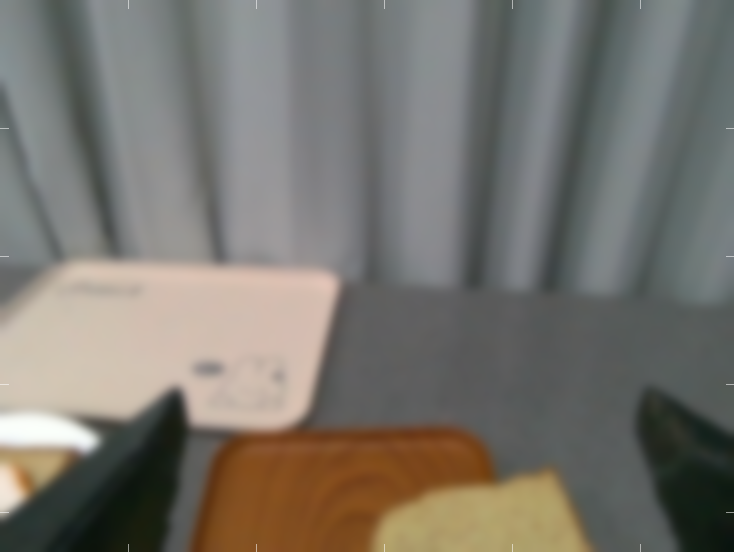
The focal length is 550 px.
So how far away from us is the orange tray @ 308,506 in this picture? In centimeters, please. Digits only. 41.3
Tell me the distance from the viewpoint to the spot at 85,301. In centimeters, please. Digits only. 65.6
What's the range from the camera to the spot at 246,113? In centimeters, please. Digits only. 59.5
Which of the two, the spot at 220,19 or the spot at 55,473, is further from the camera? spot at 220,19
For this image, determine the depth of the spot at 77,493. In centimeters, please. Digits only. 7.0
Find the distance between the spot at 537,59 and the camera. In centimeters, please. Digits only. 57.3
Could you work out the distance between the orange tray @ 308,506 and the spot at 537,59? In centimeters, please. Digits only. 48.5
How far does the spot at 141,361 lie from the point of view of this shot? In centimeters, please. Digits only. 56.1
